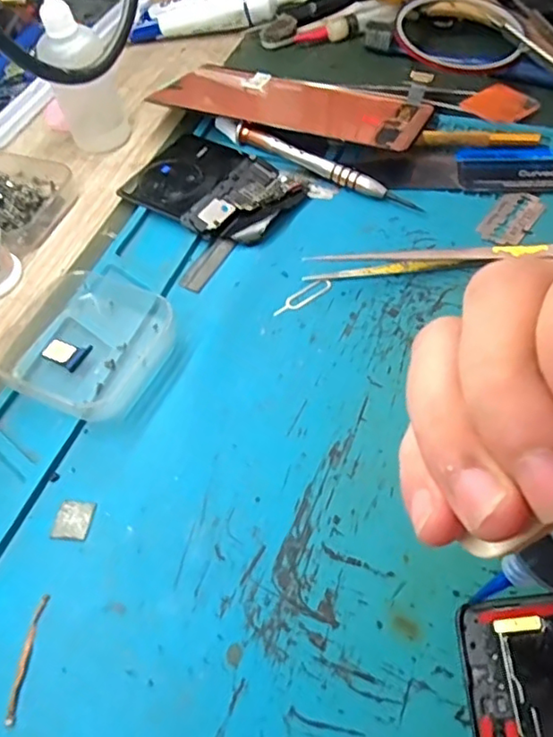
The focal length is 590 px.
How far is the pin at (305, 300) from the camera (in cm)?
27.8
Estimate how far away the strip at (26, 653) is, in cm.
19.2
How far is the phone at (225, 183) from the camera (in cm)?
32.0
